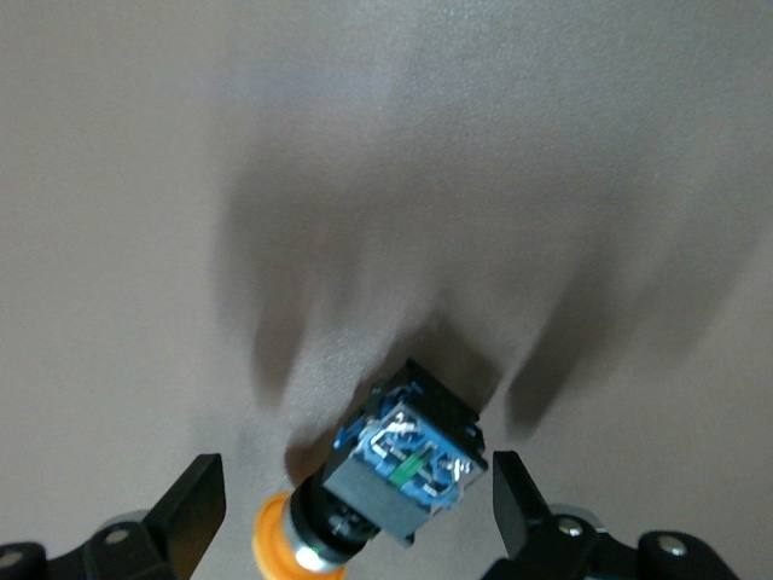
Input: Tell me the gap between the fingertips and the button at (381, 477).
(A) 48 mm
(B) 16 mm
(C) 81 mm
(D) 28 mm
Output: D
